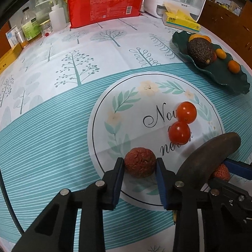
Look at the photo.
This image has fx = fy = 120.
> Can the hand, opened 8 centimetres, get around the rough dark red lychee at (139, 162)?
Yes.
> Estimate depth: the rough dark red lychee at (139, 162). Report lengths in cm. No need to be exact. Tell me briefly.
That's 11 centimetres.
